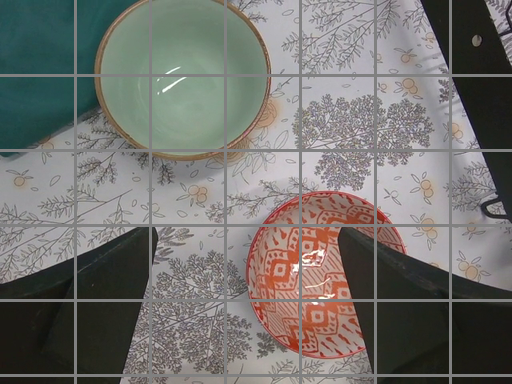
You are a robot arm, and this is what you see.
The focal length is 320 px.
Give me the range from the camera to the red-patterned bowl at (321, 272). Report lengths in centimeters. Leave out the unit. 26.7
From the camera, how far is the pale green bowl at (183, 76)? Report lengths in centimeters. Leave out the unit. 25.0
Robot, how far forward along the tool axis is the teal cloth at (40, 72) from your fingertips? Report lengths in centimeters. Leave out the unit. 14.1
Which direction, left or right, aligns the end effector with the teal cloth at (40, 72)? left
